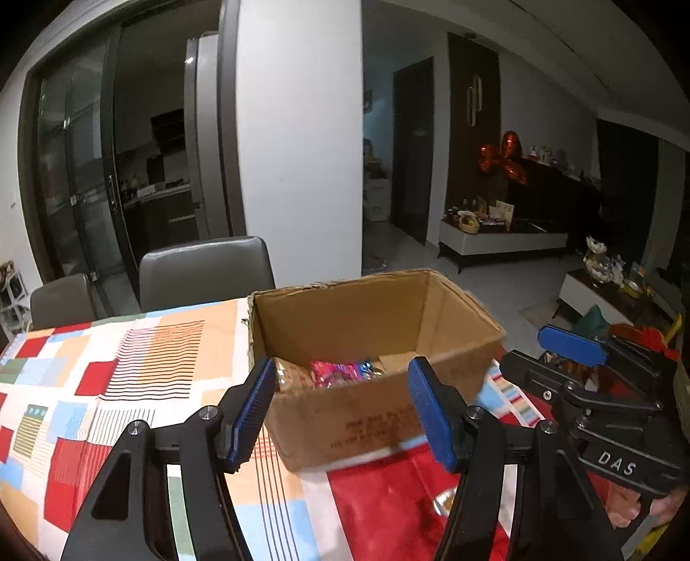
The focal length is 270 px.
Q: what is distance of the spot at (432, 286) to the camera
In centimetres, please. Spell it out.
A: Thirty-three centimetres.
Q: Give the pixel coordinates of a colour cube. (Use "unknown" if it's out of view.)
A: unknown
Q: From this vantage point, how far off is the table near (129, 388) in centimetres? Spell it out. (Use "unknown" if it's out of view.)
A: Thirty-two centimetres.
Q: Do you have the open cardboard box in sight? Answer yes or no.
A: Yes.
